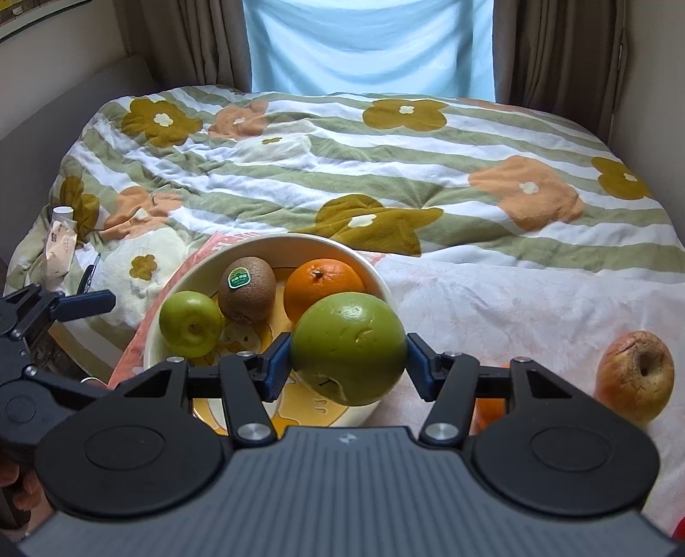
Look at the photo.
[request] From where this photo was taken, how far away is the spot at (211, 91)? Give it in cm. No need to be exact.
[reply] Close to 118 cm.
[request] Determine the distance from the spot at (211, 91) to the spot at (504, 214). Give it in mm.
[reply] They're about 1280 mm apart.
